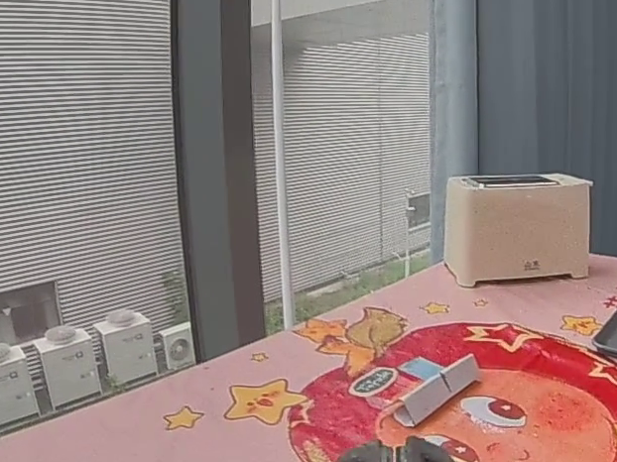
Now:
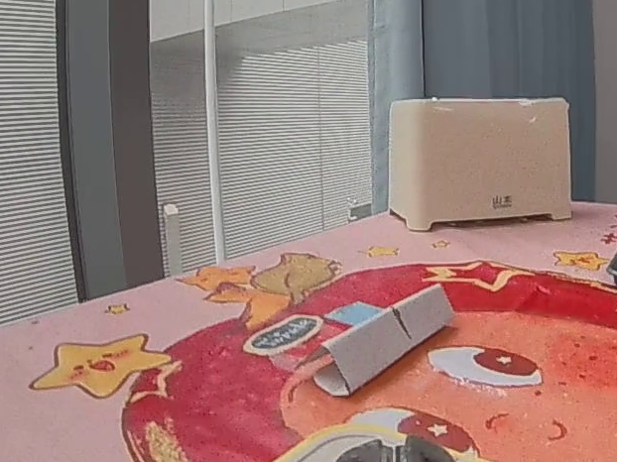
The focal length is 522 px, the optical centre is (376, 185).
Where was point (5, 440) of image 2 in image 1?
[225, 453]
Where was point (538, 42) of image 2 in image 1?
[588, 73]
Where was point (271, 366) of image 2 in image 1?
[367, 404]
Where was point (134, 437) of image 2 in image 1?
[299, 449]
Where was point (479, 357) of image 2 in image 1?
[491, 404]
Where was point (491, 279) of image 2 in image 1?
[511, 340]
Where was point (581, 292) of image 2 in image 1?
[571, 356]
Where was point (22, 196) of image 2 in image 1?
[148, 241]
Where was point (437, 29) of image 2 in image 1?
[490, 86]
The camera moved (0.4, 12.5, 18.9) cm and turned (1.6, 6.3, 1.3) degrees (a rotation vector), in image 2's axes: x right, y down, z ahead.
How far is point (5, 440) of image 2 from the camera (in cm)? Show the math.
Same point in image 1: (225, 453)
Lens distortion: too large to triangulate
Estimated depth ≈ 19.4 cm
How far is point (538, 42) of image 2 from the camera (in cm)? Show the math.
Same point in image 1: (588, 73)
Lens distortion: too large to triangulate
Estimated depth ≈ 189.6 cm
